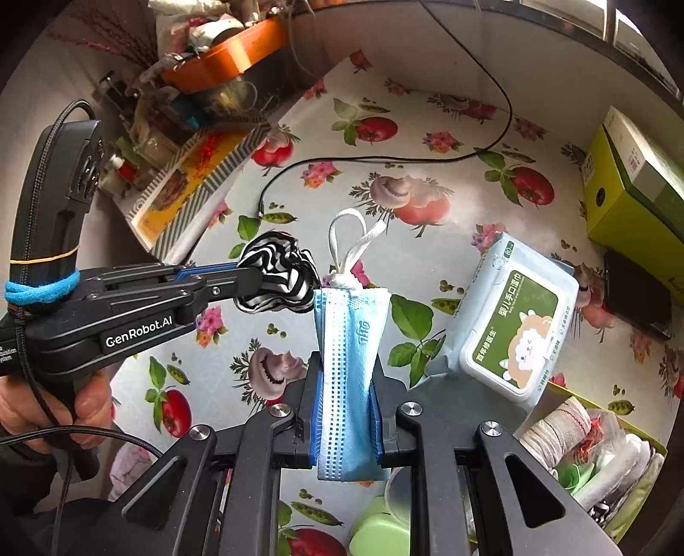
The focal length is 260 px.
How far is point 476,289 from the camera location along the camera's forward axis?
0.189 metres

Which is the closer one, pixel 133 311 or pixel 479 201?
pixel 133 311

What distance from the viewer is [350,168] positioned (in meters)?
0.337

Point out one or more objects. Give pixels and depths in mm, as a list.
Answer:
- pack [509,325]: 159 mm
- folded light-blue face mask [351,364]: 100 mm

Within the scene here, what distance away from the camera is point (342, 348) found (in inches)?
4.11

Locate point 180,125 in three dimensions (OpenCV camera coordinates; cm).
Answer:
(-42.3, -43.4, 49.1)

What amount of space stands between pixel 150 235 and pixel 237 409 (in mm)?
407

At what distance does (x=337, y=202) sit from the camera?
32.0cm

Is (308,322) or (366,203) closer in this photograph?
(308,322)

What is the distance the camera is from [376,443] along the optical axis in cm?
7.1

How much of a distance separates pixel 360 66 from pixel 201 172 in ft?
1.232

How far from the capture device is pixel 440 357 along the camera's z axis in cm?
18.2

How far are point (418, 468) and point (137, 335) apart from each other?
107mm

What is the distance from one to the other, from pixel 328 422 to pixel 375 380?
0.96 inches

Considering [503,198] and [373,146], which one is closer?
[503,198]

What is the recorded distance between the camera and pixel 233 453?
0.063 m

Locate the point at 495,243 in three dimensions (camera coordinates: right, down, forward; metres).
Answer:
(0.133, -0.041, 0.197)

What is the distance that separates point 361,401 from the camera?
0.303 feet
